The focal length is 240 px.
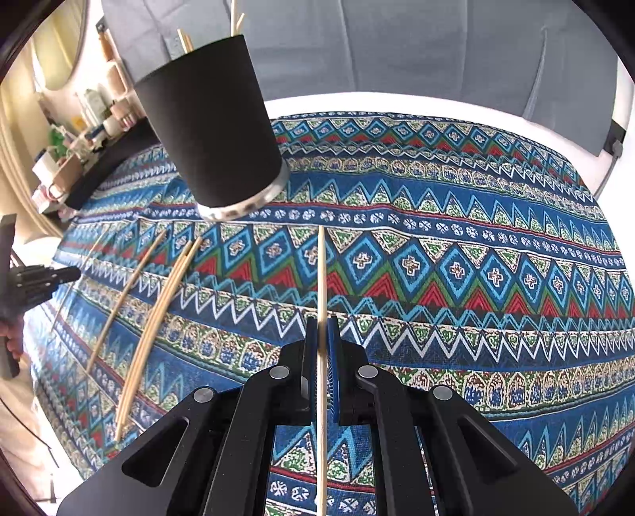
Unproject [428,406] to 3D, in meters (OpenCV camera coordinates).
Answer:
(0.035, 0.045, 0.062)

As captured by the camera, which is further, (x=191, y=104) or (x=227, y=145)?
(x=227, y=145)

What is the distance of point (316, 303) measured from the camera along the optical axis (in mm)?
168

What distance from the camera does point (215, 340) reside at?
164 millimetres

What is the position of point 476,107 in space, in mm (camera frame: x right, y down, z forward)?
(299, -296, 315)

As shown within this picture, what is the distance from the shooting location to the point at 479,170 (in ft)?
0.729

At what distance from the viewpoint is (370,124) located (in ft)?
0.967

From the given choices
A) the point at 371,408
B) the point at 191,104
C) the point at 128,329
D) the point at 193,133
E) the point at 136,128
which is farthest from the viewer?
the point at 136,128

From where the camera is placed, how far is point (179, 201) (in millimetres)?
276

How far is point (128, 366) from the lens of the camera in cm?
15.7

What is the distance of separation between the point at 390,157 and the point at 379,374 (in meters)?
0.241

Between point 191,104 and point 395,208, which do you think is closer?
point 191,104

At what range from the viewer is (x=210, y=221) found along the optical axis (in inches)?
9.40

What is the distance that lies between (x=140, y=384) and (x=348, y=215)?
23.7cm

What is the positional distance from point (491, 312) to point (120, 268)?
1.248ft

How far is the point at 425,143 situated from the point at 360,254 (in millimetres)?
194

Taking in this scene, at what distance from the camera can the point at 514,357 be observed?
11.7 centimetres
